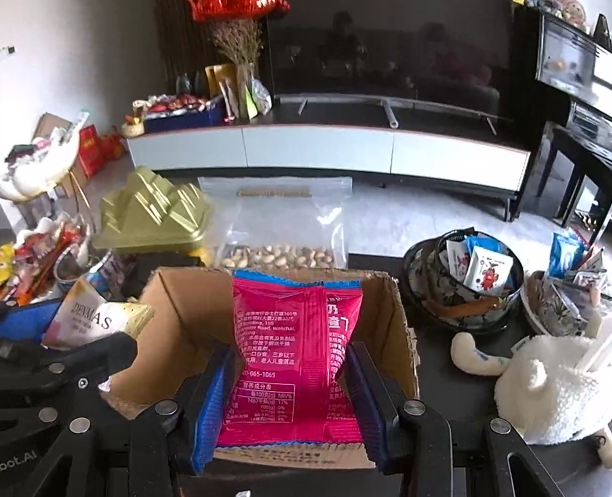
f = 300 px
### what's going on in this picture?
a robot gripper is holding a pink snack packet over an open box on a dark table, with other snacks and a fluffy white plush around it and a tv in the background of a living room.

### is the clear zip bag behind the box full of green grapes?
no, the clear bag has small pale nuts or something similar in it, not green grapes.

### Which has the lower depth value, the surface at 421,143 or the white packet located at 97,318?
white packet located at 97,318

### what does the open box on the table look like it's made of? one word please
cardboard

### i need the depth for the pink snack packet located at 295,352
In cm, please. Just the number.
10.2

